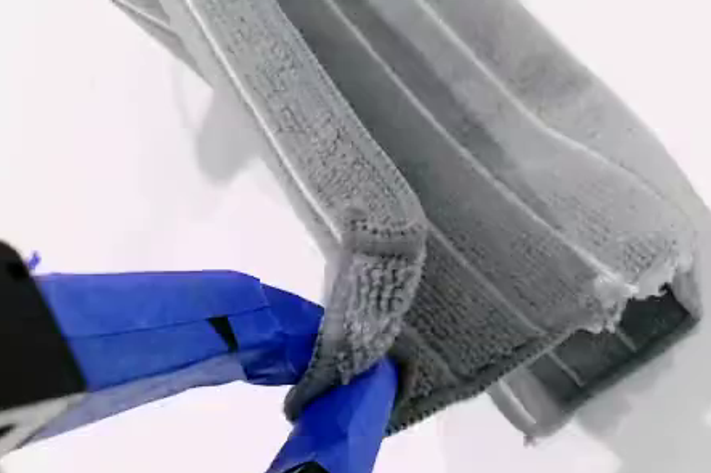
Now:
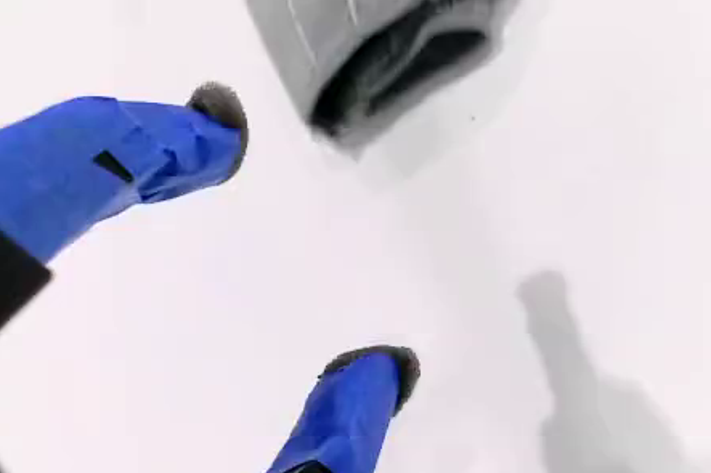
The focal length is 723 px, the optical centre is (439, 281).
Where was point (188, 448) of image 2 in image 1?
out of view
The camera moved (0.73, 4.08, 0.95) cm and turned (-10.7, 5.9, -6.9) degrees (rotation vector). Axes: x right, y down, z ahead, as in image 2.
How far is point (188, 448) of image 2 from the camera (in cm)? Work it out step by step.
Same point in image 1: out of view, so can't triangulate
Estimated depth ≈ 36.0 cm
